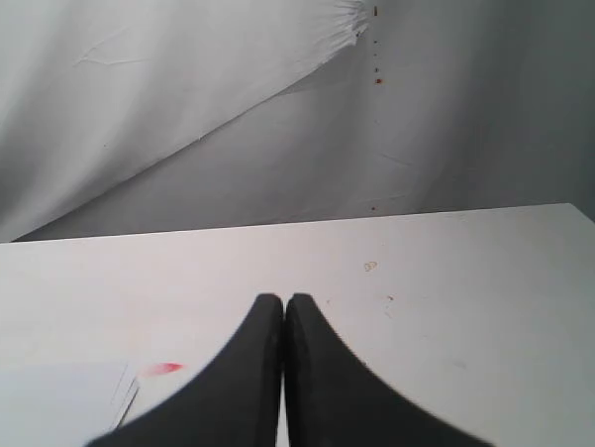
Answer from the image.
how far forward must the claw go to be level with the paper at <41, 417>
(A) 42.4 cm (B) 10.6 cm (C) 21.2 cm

(C) 21.2 cm

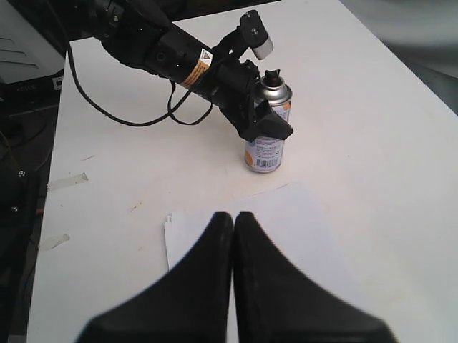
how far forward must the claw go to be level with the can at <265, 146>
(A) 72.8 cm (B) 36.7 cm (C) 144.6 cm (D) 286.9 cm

(B) 36.7 cm

